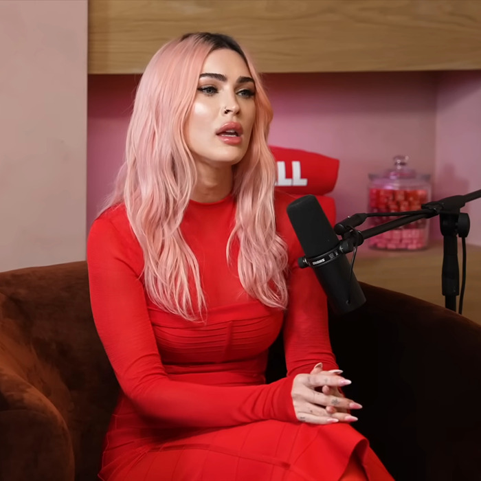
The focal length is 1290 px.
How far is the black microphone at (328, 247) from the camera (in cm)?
174.7
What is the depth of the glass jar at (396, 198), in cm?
276.3
